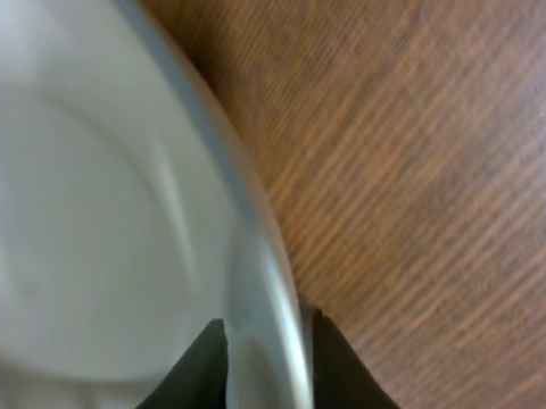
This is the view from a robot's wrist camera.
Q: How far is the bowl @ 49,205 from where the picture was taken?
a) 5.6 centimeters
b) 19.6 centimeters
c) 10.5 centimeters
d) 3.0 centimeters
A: c
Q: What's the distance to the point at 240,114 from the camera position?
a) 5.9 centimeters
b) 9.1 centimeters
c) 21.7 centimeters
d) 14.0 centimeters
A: b
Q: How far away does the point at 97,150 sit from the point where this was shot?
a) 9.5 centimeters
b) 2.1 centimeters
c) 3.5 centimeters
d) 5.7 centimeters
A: a
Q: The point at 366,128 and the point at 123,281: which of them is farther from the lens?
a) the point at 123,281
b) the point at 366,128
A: a
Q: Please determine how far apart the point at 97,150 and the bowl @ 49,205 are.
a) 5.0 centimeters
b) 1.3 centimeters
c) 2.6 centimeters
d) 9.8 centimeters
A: c
